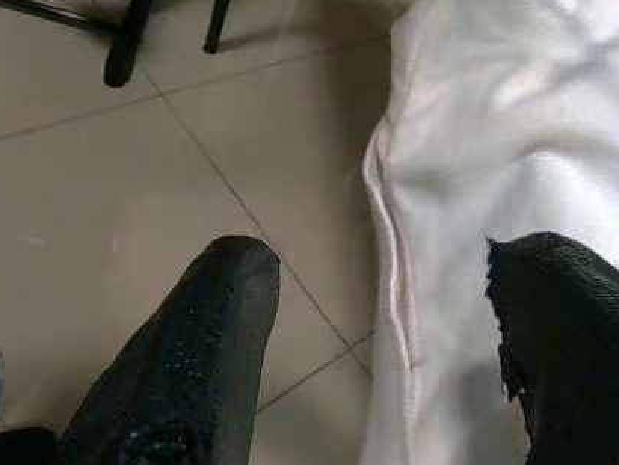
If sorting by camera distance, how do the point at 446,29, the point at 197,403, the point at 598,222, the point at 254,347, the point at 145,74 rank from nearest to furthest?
the point at 197,403
the point at 254,347
the point at 598,222
the point at 446,29
the point at 145,74

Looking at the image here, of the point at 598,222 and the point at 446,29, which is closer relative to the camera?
the point at 598,222

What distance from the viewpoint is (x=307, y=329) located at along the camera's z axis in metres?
0.92

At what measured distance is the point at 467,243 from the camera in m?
0.17

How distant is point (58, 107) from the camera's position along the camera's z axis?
102.5 cm

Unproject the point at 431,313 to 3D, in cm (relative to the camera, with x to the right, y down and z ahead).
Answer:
(3.4, 2.2, 17.1)

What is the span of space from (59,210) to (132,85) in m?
0.30

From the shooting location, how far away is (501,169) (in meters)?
0.17

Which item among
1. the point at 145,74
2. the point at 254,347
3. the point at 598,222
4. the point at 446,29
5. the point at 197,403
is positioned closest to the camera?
the point at 197,403

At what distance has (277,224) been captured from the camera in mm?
1006

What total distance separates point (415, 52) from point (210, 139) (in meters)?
0.90

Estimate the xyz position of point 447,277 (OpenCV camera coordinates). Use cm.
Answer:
(3.9, 1.2, 17.1)

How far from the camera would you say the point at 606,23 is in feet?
0.70

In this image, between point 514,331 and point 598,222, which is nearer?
point 514,331

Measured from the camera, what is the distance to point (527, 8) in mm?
220

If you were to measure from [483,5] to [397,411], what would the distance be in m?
0.15

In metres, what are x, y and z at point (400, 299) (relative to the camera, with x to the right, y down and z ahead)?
(0.027, 0.020, 0.180)

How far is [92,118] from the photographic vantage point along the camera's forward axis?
103.2 centimetres

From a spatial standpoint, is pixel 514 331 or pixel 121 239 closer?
pixel 514 331

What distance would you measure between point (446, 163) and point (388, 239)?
0.03 meters

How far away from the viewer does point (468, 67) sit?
0.20 metres

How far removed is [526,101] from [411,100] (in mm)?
38

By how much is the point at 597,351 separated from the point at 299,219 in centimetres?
95.8
